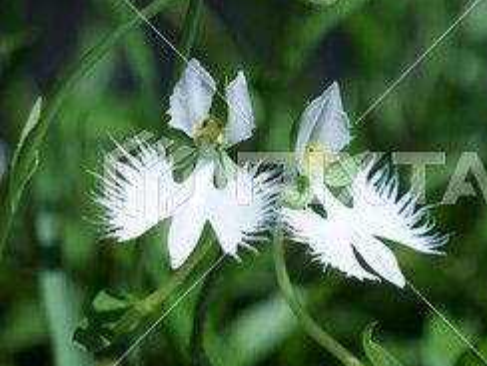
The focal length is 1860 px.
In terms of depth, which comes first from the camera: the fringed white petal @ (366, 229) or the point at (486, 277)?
fringed white petal @ (366, 229)
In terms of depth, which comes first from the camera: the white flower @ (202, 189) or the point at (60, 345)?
white flower @ (202, 189)
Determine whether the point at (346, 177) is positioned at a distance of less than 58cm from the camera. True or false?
True
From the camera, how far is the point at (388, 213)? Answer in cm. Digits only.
29.6
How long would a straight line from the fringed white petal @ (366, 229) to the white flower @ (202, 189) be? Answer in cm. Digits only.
2.7
